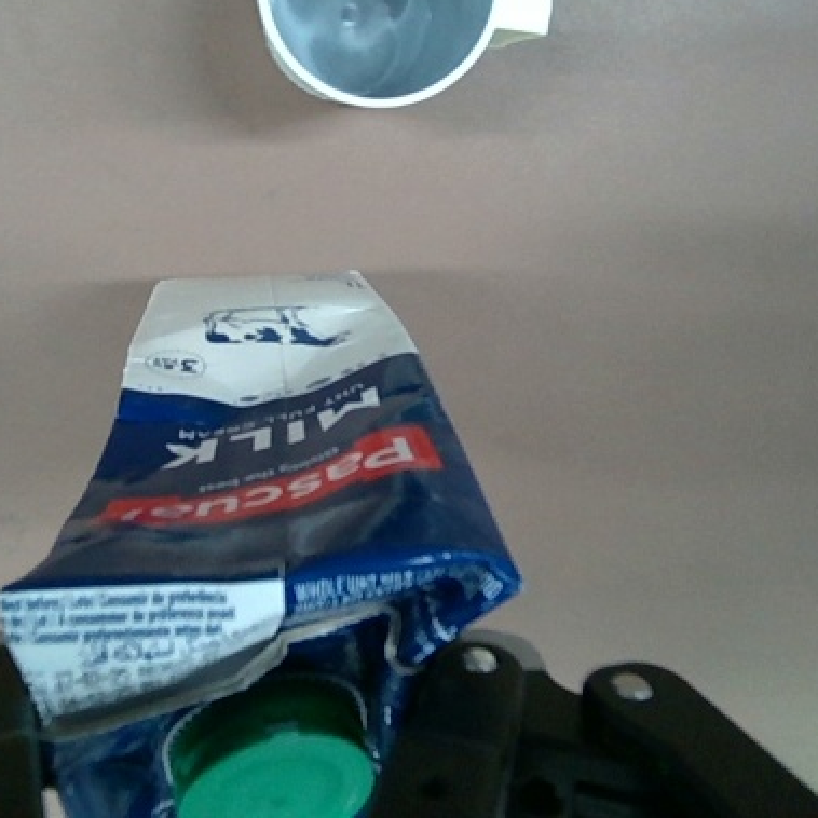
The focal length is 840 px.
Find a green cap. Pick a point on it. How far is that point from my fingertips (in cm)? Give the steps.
Where the fingertips would meet: pixel (269, 625), depth ≈ 16.4 cm
Green cap: pixel (275, 752), depth ≈ 11.3 cm
Forward = object depth − fingertip depth = 11.3 − 16.4 = -5.1 cm
Right of the fingertips ≈ 0.4 cm
Down from the fingertips ≈ -0.2 cm
Total distance = √(forward² + right² + down²) = √((-5.1)² + 0.4² + (-0.2)²) = 5.1 cm
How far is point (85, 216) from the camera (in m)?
0.376
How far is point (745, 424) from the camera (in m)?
0.426
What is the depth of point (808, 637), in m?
0.461
